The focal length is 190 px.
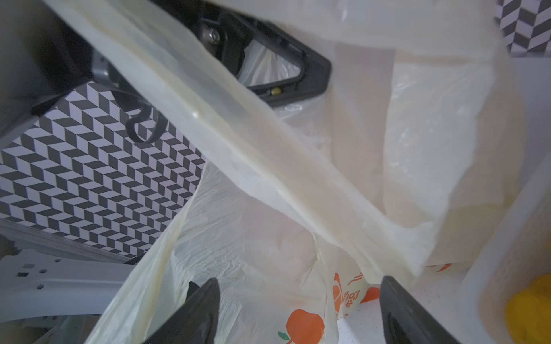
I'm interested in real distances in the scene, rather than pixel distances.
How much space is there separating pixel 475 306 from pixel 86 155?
2.371 ft

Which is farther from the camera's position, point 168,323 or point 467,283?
point 467,283

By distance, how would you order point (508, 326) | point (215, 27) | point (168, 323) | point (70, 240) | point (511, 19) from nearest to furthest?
point (168, 323) → point (215, 27) → point (508, 326) → point (511, 19) → point (70, 240)

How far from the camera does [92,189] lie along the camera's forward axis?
1.623 feet

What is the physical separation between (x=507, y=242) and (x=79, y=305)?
1.606 feet

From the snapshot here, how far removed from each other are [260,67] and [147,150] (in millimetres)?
541

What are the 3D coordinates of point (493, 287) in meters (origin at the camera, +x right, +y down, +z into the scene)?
(0.178, 0.090, 0.170)

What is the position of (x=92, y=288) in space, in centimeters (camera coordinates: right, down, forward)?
(-26.9, 13.6, 25.8)

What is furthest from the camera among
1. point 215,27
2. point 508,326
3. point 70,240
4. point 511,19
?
point 70,240

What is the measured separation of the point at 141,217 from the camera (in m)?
0.591

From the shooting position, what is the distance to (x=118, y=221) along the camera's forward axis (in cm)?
56.7

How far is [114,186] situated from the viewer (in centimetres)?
51.4

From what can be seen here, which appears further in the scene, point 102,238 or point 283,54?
point 102,238

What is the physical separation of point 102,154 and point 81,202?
0.147 m

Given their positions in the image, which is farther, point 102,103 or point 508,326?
point 102,103

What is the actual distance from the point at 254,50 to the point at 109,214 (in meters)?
0.683

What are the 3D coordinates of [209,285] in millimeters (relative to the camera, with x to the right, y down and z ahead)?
(-37, 45, 86)

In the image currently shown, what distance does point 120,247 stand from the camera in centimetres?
61.3

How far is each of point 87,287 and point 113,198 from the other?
0.361 m

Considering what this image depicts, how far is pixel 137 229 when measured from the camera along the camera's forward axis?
60.5 centimetres

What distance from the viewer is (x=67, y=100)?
39.3cm

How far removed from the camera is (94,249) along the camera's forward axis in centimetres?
56.8

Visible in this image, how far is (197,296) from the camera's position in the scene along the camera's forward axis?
7.7 centimetres
